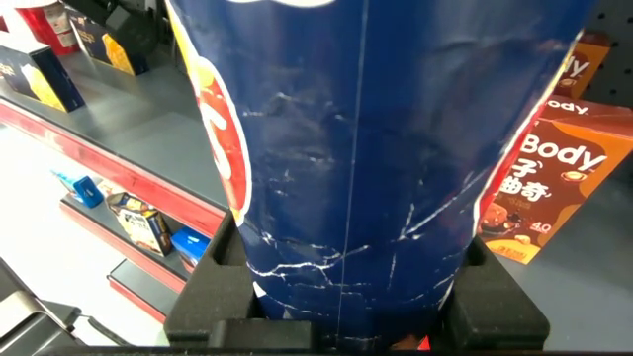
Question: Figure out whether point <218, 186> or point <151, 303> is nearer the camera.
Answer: Point <218, 186>.

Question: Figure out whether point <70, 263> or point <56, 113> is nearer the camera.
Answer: Point <56, 113>.

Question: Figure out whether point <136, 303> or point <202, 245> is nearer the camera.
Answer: Point <202, 245>.

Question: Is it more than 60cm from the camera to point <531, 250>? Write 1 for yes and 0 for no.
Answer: 0

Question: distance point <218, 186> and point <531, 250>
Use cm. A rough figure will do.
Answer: Around 36cm.

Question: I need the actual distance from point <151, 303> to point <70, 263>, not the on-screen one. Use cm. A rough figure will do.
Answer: Around 51cm.

